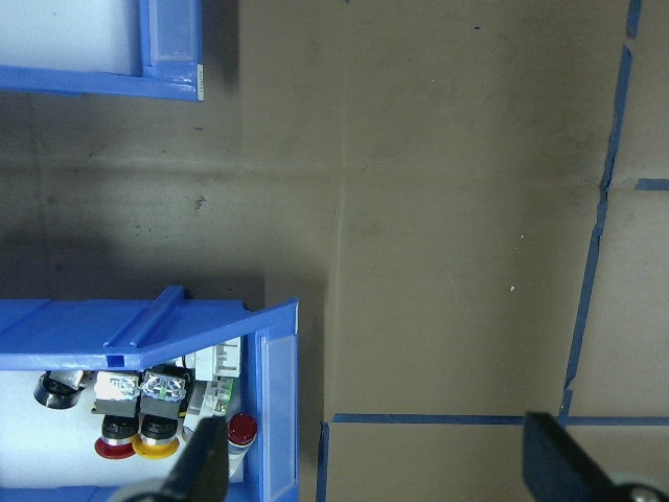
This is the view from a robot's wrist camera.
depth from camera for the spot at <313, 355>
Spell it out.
Forty-six centimetres
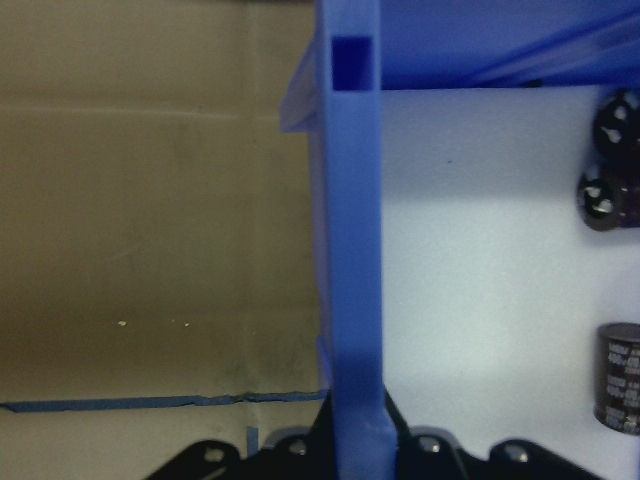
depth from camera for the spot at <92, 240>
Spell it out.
Thirty-five centimetres
